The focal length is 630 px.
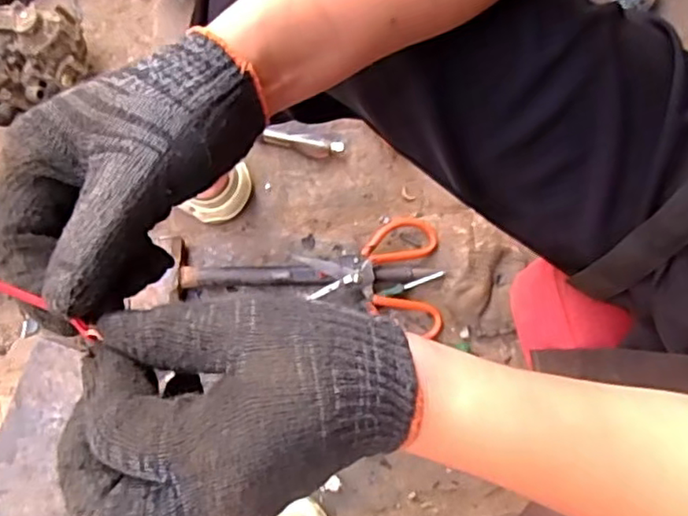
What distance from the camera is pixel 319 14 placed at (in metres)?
0.29

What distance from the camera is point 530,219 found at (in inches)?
19.56

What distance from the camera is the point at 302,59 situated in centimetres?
29.4

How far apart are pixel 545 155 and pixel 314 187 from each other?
425 mm

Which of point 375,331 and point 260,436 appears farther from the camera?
point 375,331

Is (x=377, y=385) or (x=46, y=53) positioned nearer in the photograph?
(x=377, y=385)

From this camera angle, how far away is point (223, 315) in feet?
0.78

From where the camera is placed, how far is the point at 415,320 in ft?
2.60

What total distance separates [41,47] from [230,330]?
0.67 meters

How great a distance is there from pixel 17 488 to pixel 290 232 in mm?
425

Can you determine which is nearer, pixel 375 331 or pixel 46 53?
pixel 375 331

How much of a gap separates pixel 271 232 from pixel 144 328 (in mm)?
579

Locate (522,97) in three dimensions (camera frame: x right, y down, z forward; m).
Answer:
(0.120, -0.109, 0.420)

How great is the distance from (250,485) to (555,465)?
0.424 ft

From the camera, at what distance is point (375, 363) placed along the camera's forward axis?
0.24m

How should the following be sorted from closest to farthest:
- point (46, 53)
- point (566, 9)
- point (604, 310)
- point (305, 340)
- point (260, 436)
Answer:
point (260, 436), point (305, 340), point (566, 9), point (604, 310), point (46, 53)

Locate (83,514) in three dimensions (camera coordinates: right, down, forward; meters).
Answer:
(-0.085, 0.084, 0.208)

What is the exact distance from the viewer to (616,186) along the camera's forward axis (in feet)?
1.50

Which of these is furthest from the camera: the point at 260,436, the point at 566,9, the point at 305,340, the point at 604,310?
the point at 604,310

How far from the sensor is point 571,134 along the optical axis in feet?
1.44

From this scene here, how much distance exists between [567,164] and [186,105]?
0.30 m

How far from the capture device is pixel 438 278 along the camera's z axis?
2.642ft

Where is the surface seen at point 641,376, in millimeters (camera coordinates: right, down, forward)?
(222, 88, 470)
